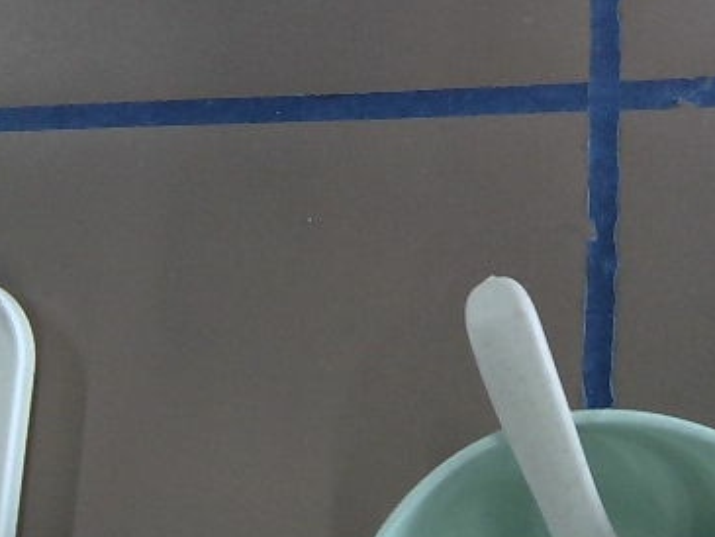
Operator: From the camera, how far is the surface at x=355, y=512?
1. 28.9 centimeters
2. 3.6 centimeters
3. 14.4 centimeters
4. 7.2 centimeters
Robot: 1
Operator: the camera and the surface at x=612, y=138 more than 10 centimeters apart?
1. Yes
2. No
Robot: 1
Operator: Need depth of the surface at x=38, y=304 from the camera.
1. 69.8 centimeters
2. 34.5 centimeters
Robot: 2
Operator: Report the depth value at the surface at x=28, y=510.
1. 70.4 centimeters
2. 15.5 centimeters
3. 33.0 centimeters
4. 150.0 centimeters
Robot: 3
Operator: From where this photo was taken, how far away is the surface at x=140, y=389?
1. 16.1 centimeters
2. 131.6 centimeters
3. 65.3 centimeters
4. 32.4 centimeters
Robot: 4
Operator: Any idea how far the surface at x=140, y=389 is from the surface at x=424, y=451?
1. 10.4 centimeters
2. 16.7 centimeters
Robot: 1
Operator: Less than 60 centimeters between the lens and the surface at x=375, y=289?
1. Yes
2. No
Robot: 1
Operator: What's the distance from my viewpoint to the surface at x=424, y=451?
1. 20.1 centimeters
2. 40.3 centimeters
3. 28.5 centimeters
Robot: 3
